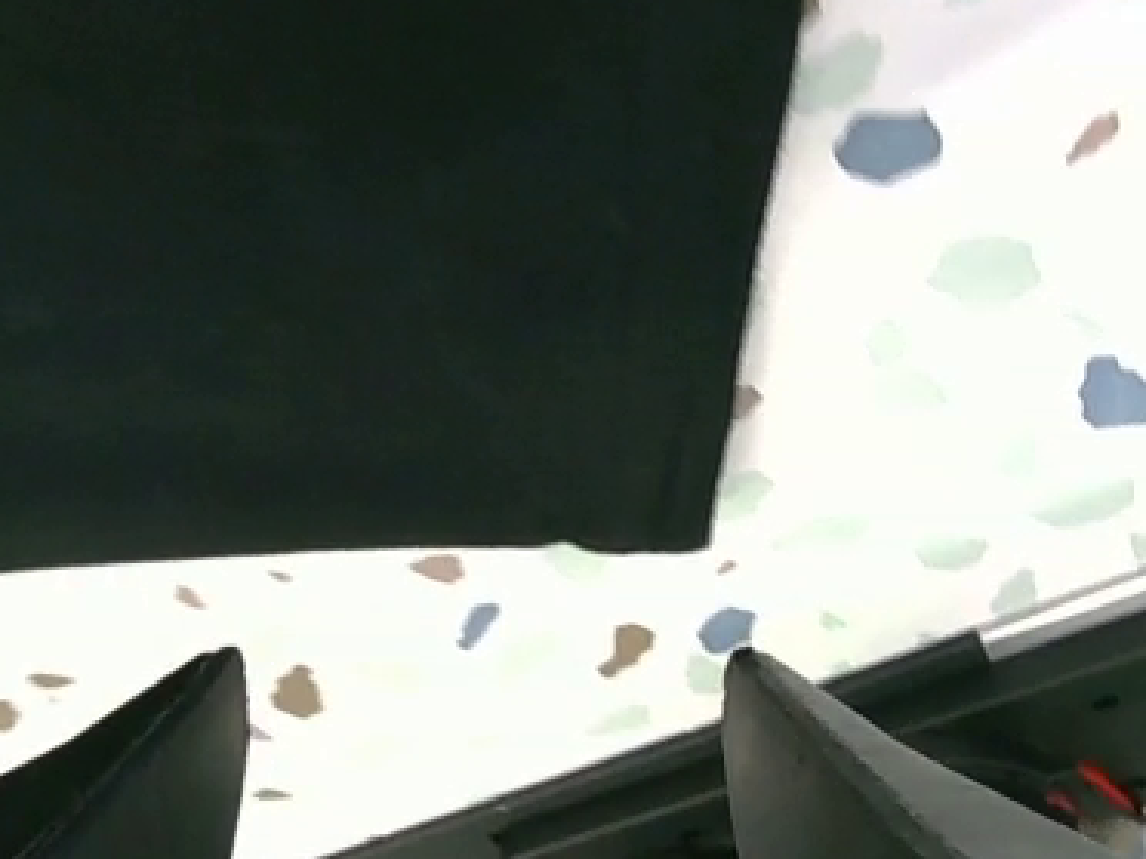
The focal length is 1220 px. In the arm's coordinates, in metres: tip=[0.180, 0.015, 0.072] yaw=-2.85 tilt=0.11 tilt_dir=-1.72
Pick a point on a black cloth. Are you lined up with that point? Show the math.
Black cloth: pixel (60, 167)
Going straight down, the gripper lands at: (465, 342)
Error right in the picture ≈ -0.058 m
Error up in the picture ≈ 0.033 m
Picture right, in the arm's axes = (cos(yaw), sin(yaw)) = (cos(-2.85), sin(-2.85)) = (-0.958, -0.287)
Picture up, in the arm's axes = (-sin(yaw), cos(yaw)) = (0.287, -0.958)
Move = error right × picture right + error up × picture up = -0.058 × (-0.958, -0.287) + 0.033 × (0.287, -0.958) = (0.065, -0.015) m
New position = tip + move = (0.180, 0.015) + (0.065, -0.015) = (0.245, 0.000) m
Distance to move = √(0.065² + (-0.015)²) = 0.067 m
Lined up (within 0.02 m)? 0.067 ≥ 0.02, so no
